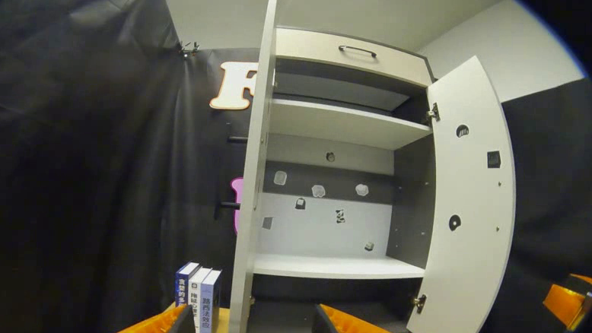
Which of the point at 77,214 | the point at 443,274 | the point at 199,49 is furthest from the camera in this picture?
the point at 199,49

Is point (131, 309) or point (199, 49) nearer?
point (131, 309)

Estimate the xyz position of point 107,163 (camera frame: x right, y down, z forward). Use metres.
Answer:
(-0.484, -0.029, 0.499)

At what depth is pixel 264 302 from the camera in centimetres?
69.7

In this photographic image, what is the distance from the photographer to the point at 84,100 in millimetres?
365

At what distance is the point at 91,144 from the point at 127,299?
0.56 m

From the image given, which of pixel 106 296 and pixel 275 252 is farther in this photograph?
pixel 275 252

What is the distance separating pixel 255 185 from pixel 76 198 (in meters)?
0.44

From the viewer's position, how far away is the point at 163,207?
83.1 cm

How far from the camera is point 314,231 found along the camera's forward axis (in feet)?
2.63

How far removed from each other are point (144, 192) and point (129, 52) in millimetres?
533

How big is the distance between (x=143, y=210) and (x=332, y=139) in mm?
710

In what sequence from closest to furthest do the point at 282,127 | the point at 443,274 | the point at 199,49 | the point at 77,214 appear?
the point at 77,214 → the point at 443,274 → the point at 282,127 → the point at 199,49

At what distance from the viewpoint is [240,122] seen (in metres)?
0.97

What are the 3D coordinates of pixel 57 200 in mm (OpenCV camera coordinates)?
(-473, 53, 309)

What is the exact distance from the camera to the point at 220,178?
0.91 metres

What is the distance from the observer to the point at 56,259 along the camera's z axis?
28.0 cm

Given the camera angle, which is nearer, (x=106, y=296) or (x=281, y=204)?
(x=106, y=296)

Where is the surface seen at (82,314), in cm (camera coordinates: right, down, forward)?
(-51.3, 39.4, 30.8)

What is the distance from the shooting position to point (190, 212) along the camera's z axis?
86.6 centimetres

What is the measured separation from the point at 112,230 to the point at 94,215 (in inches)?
4.10

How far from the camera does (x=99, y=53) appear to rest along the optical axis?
14.59 inches

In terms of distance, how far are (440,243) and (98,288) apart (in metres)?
0.91
